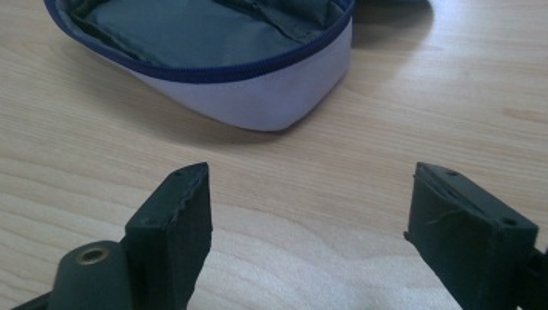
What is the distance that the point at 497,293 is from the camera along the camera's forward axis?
6.9cm

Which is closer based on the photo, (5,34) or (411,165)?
(411,165)

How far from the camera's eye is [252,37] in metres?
0.238

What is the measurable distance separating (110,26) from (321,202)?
20.8 centimetres

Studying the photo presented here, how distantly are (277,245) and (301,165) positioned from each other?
4.6 centimetres

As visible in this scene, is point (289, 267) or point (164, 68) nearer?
point (289, 267)

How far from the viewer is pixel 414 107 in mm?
194

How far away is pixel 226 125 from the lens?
19.9 cm

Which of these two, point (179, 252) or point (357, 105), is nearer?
point (179, 252)

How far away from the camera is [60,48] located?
268 mm

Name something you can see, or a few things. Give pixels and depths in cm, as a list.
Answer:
- case (209, 51): 23.1 cm

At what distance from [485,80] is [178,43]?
203mm

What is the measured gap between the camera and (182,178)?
91 mm

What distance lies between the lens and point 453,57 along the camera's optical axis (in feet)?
0.715

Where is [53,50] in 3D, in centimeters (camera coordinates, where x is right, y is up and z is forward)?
(-17.3, 8.2, 26.8)

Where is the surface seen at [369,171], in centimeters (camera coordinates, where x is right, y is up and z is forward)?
(4.9, -0.9, 16.9)

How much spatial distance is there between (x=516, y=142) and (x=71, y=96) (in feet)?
0.891

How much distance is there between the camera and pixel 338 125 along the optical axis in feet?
0.625
